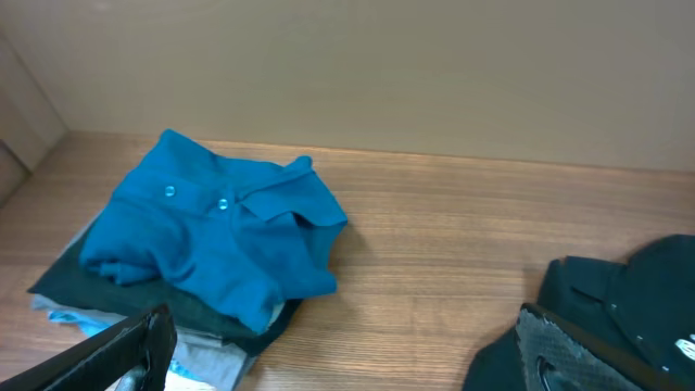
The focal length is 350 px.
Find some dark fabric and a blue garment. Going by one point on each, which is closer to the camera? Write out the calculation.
Dark fabric: at (76, 288), depth ≈ 33.7 cm
Blue garment: at (220, 223), depth ≈ 37.7 cm
Compare the depths: 33.7 < 37.7
Closer: dark fabric
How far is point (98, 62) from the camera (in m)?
0.528
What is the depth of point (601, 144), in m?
0.606
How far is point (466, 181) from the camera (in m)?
0.609
